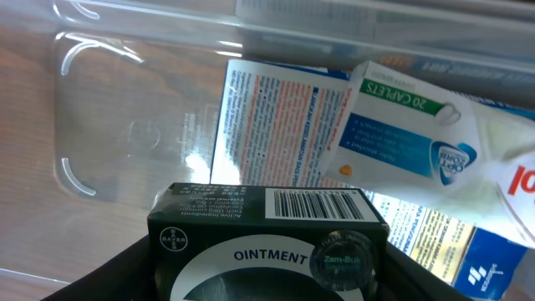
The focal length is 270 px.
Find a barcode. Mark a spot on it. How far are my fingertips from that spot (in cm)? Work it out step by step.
Where the fingertips would meet: pixel (264, 249), depth ≈ 9.5 cm
Barcode: pixel (316, 205), depth ≈ 8.0 cm
Forward = object depth − fingertip depth = 8.0 − 9.5 = -1.5 cm
Right of the fingertips ≈ 1.5 cm
Down from the fingertips ≈ -1.8 cm
Distance = √(forward² + right² + down²) = √((-1.5)² + 1.5² + (-1.8)²) = 2.8 cm
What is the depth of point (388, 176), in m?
0.118
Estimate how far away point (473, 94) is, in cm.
15.5
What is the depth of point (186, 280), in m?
0.076
